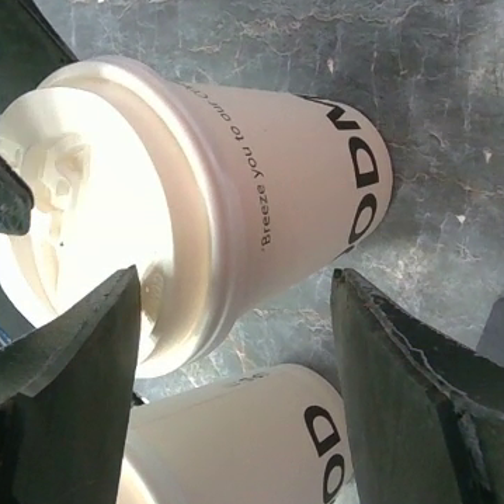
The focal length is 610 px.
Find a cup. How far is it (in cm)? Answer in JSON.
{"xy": [207, 183], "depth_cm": 14.1}
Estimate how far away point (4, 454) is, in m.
0.06
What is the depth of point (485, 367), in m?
0.09
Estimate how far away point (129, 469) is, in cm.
18.0
